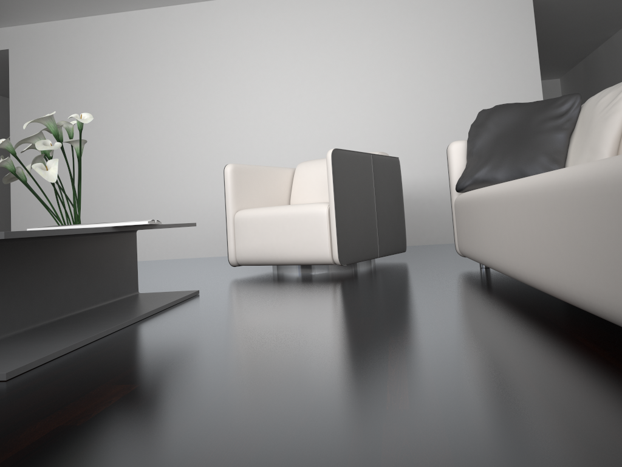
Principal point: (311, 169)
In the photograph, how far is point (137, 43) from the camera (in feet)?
17.6

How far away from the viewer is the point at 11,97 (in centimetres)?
553

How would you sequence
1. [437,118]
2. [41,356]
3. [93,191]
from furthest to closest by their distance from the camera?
[93,191] → [437,118] → [41,356]

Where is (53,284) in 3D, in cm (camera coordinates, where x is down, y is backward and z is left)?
(38, -179, 86)

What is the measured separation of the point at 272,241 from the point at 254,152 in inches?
87.7

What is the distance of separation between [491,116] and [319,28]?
2.74 meters

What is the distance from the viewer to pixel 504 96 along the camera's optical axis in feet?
15.7

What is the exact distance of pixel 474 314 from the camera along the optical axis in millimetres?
1516

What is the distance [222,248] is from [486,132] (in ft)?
10.1

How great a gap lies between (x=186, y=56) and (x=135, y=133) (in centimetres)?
91

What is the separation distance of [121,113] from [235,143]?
48.0 inches

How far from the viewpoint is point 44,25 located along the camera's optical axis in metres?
5.54

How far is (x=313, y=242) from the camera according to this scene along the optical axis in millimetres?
2804

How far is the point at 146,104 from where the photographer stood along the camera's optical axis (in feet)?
17.4

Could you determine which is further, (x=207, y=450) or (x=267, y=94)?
(x=267, y=94)

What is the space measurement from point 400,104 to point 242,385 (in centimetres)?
415

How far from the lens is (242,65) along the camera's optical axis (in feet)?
17.0

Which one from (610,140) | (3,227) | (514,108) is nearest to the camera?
(610,140)

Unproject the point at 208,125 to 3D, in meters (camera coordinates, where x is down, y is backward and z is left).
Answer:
(-0.42, -5.18, 0.99)

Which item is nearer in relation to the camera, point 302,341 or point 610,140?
point 302,341

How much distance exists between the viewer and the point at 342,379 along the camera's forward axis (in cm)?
99

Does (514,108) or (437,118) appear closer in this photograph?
(514,108)

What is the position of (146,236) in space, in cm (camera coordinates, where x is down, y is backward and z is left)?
(65, -518, 159)
